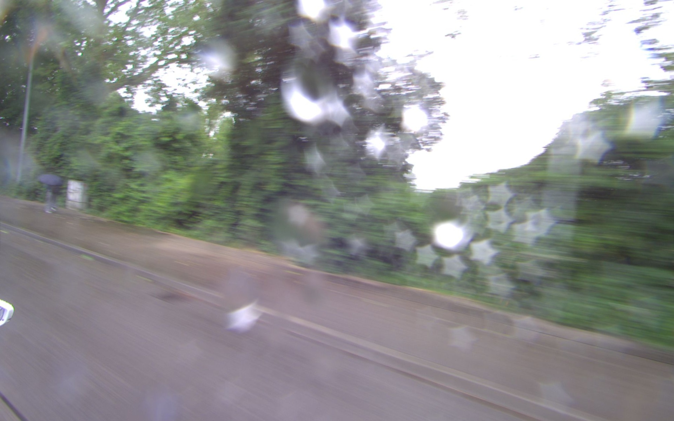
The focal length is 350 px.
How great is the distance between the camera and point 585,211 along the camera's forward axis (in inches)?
276

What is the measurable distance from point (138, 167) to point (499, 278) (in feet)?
47.4

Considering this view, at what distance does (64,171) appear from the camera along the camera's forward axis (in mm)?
18205

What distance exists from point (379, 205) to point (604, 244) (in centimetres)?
469

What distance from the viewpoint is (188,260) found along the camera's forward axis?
822 centimetres

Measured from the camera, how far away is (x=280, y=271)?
805 cm

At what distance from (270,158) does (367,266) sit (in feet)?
14.4

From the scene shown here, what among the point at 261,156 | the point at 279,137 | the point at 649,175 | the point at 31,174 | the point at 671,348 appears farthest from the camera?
the point at 31,174

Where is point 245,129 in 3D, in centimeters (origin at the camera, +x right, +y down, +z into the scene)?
(-332, -312, 1243)

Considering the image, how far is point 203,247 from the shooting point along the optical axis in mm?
10378

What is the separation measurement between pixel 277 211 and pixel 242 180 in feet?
6.28

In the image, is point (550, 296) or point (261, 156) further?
point (261, 156)

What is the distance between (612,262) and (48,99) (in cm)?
3148

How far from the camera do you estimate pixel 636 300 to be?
615cm

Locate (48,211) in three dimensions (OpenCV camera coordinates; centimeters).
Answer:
(-1252, -35, 1496)

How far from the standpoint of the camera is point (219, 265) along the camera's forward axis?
801cm

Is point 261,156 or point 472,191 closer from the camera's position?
point 472,191

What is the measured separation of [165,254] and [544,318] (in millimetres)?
8474

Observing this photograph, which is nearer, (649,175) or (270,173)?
(649,175)

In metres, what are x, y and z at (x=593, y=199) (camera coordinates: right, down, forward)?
(5.04, -0.40, 6.84)

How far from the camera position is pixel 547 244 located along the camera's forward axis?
6.69 metres

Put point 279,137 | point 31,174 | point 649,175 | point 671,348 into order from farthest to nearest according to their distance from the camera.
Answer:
point 31,174
point 279,137
point 649,175
point 671,348

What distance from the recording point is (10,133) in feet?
79.5
